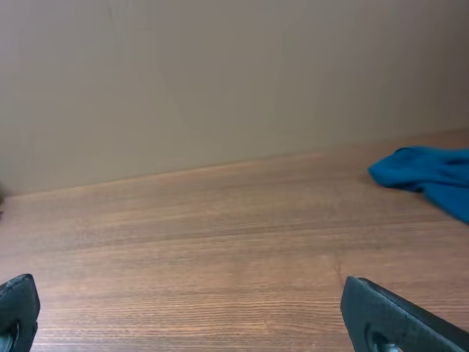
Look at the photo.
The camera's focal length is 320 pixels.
Compute the distance along the gripper's forward axis from the finger tips to the clothes at column 464, row 186. Answer in inches. Leave out the unit. -> 10.9
Would a move to the left bring the gripper in line with the clothes at column 464, row 186? Answer yes or no. -> No.
